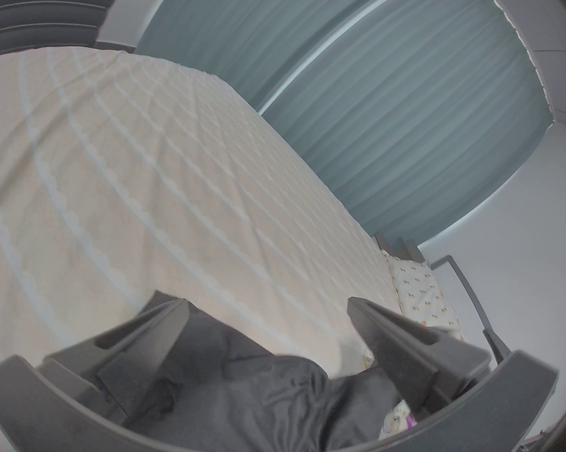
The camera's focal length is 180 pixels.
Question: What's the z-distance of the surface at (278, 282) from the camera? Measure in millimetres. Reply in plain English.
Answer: Measured from the camera, the surface at (278, 282) is 314 millimetres away.

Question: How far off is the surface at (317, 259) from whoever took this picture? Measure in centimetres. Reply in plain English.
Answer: Measured from the camera, the surface at (317, 259) is 47.1 centimetres away.

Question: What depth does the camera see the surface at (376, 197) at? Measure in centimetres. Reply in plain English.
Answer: The surface at (376, 197) sits 139.2 centimetres from the camera.

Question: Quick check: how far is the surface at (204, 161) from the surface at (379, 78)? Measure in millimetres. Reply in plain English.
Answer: The surface at (379, 78) lies at a distance from the surface at (204, 161) of about 1334 millimetres.

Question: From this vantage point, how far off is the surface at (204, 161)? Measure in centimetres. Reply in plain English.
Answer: In camera coordinates, the surface at (204, 161) has a depth of 33.7 centimetres.

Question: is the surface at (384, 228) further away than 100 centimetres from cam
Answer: Yes.

